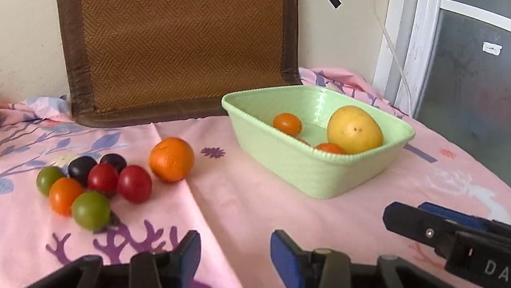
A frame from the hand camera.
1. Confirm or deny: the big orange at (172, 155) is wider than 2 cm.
Yes.
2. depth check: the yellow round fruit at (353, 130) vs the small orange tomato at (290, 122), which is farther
The small orange tomato.
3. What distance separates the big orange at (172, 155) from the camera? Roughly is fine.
25 cm.
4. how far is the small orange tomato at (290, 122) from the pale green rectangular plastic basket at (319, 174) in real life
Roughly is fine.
12 cm.
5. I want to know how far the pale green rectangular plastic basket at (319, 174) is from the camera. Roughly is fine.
24 cm.
